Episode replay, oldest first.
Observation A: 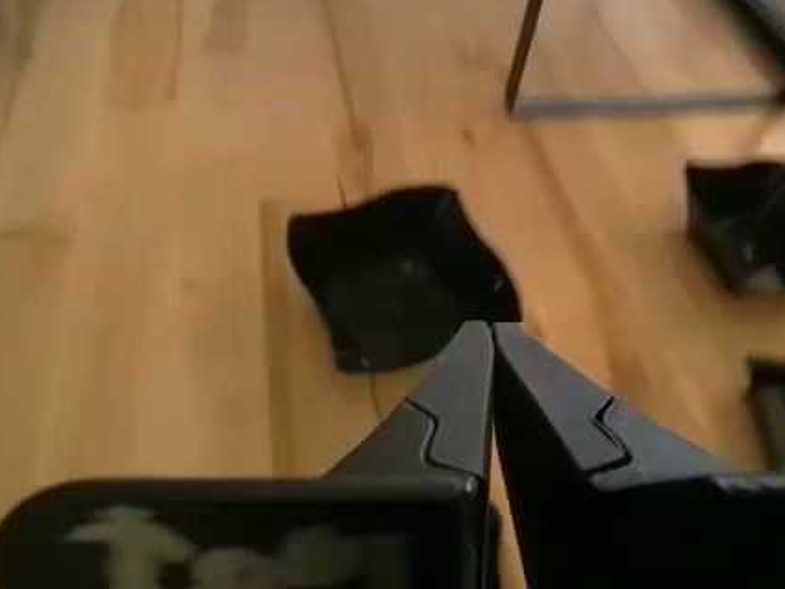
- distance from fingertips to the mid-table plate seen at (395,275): 0.197 m.
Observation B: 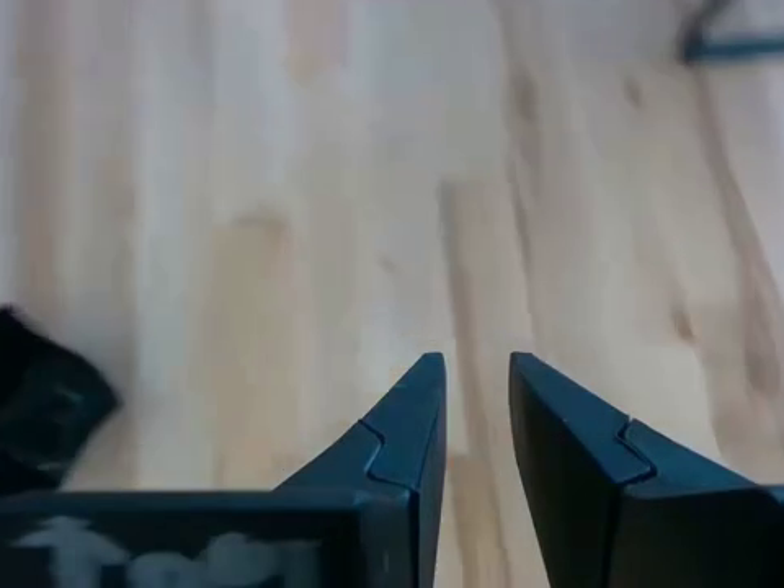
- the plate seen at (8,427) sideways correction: 0.241 m to the left.
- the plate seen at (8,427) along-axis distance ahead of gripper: 0.141 m.
